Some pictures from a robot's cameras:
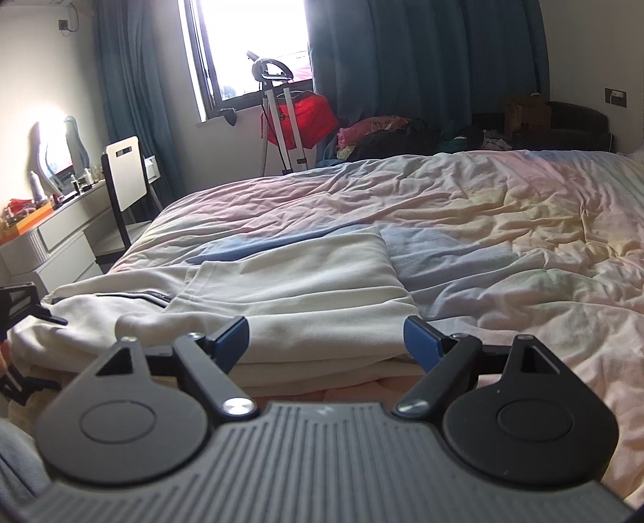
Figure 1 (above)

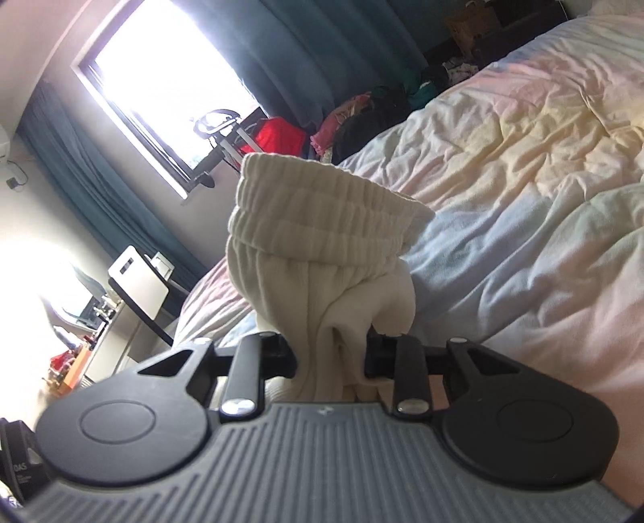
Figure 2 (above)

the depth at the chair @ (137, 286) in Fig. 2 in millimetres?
1312
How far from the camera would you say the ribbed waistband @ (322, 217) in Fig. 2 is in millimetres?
104
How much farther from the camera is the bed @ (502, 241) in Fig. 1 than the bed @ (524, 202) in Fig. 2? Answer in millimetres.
137
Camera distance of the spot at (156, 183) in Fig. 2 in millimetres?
1723
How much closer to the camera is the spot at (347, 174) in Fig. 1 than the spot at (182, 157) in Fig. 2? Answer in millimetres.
1017
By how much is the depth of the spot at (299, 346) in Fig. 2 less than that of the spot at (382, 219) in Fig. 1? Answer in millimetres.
438
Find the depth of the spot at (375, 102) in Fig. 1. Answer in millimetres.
1539
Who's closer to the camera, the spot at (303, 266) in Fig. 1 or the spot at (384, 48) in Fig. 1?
spot at (303, 266) in Fig. 1
